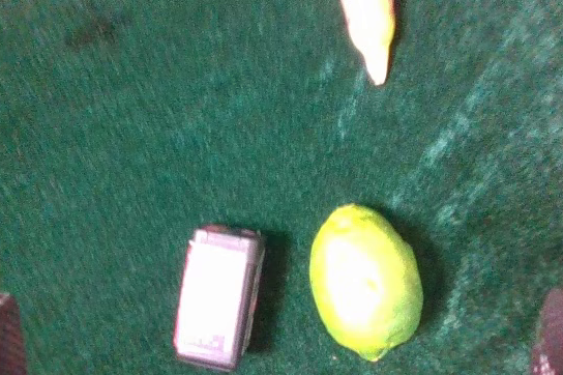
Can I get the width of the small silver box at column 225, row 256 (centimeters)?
4.4
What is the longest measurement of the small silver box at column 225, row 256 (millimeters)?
81
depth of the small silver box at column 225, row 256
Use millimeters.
358
